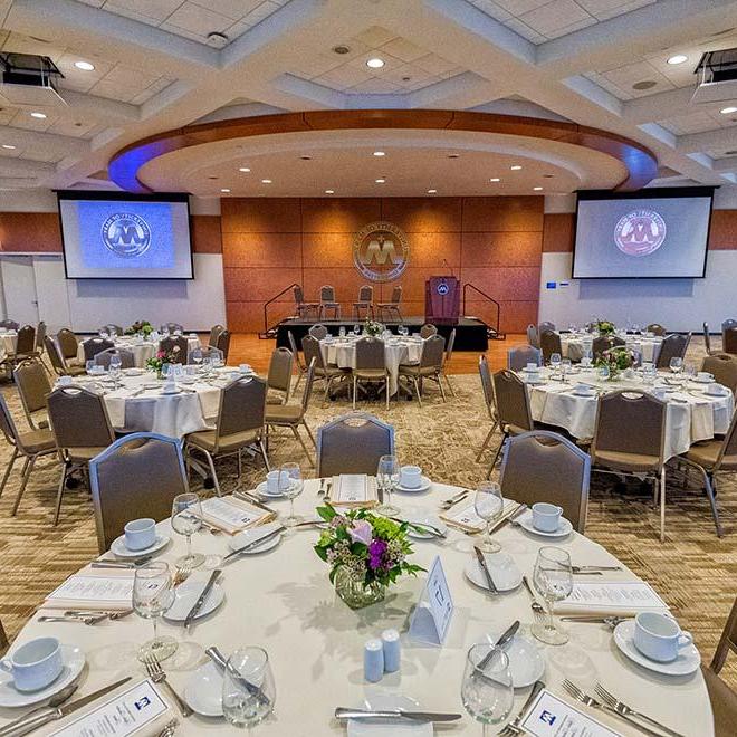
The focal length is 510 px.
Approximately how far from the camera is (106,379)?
4.75m

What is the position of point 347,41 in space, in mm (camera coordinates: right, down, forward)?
(-213, -3361, 5211)

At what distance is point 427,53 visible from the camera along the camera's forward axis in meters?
5.61

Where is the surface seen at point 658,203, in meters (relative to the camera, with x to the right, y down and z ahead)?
(7.47, -4.25, 13.05)

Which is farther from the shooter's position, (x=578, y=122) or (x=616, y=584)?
(x=578, y=122)

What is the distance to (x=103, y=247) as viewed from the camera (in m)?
13.4

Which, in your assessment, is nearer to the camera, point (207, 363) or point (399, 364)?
point (207, 363)

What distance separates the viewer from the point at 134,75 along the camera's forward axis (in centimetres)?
607

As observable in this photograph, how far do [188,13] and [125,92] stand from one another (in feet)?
8.40

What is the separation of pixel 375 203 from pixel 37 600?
40.9ft

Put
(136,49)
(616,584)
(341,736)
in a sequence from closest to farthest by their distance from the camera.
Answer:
(341,736) → (616,584) → (136,49)

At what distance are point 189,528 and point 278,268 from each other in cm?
1295

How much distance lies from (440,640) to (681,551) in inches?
109

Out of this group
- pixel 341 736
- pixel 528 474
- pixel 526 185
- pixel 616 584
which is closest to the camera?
pixel 341 736

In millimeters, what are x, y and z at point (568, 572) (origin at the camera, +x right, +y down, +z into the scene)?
(542, 551, 1368)

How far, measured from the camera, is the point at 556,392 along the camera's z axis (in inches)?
166

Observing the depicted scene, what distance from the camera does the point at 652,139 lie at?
8.31 m

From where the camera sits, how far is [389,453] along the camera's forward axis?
274 centimetres

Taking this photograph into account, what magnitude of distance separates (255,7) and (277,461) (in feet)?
13.7

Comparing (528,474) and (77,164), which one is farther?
(77,164)

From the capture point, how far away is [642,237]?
43.6ft

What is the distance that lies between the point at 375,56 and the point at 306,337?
3398 mm

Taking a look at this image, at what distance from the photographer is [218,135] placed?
24.6ft
